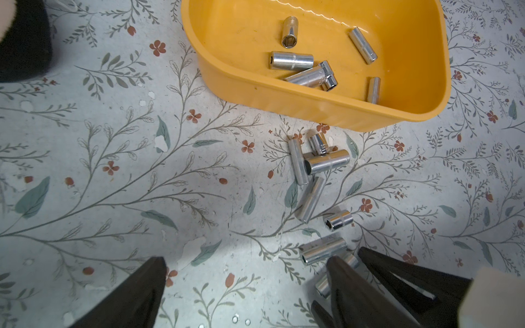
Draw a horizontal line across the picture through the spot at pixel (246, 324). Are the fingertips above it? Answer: yes
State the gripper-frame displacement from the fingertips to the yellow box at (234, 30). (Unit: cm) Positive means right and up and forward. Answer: [-1.9, +11.9, +18.8]
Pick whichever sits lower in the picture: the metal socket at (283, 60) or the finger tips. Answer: the finger tips
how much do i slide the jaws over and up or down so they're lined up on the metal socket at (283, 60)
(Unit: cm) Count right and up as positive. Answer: [+3.5, +9.0]
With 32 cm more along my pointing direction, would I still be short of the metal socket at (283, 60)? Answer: no
